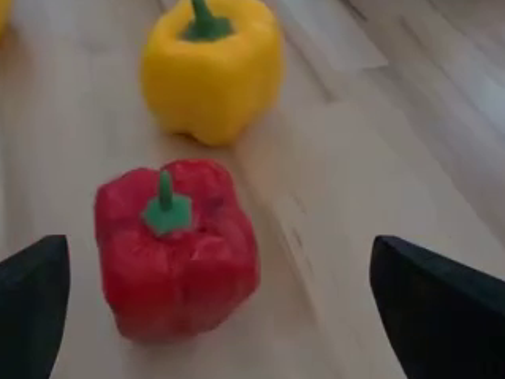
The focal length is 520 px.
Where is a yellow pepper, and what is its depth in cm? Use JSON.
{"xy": [212, 64], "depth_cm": 25.7}
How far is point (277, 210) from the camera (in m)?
0.282
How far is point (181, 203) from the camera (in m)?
0.202
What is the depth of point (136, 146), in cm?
31.4
